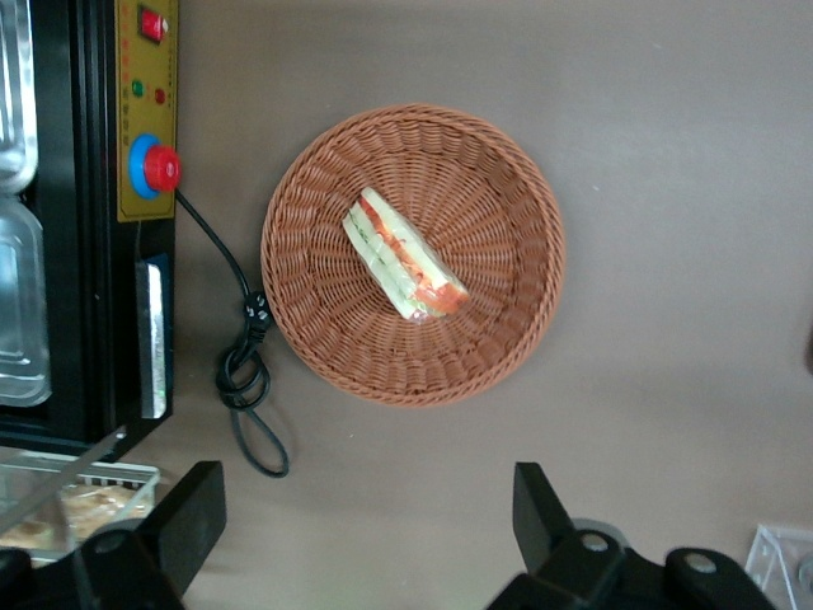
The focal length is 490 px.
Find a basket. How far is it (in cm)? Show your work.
Location: (529, 325)
Edges: (264, 218), (558, 292)
Apparent size = sqrt((558 - 264)^2 + (292 - 218)^2) = 303 px
Actual size: about 29.0 cm
Distance = focal length * actual size / apparent size = 490 * 29.0 / 303 = 46.9 cm
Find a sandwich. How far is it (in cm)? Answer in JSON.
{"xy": [405, 254], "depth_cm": 42.8}
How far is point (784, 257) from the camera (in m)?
0.513
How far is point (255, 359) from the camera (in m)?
0.559
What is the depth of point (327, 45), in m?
0.487
